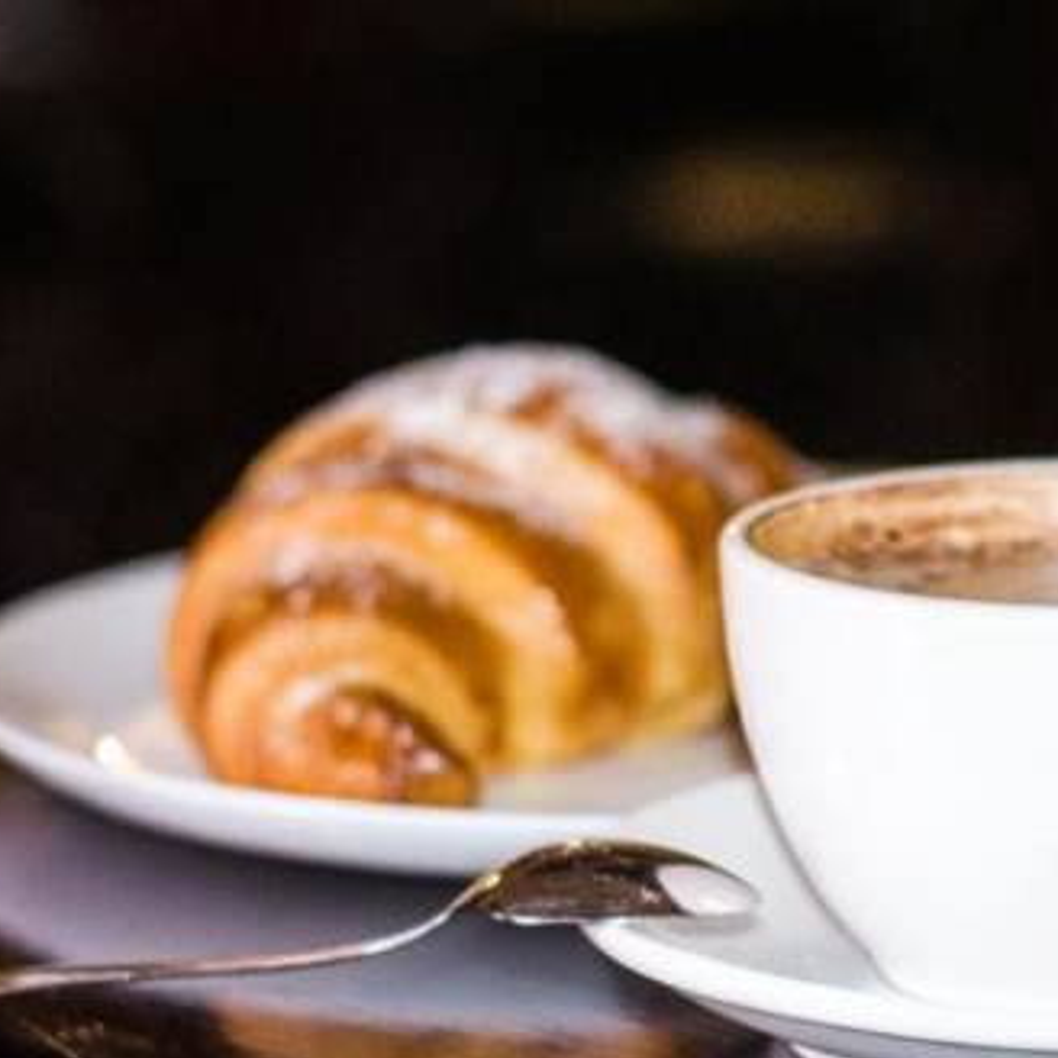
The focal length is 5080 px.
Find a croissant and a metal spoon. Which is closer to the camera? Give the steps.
Croissant: at (466, 578), depth ≈ 95.5 cm
Metal spoon: at (491, 895), depth ≈ 73.1 cm
Comparison: 73.1 < 95.5
Closer: metal spoon
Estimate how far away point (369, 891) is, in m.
0.828
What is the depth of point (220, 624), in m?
0.930
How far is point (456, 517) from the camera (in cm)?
95.0
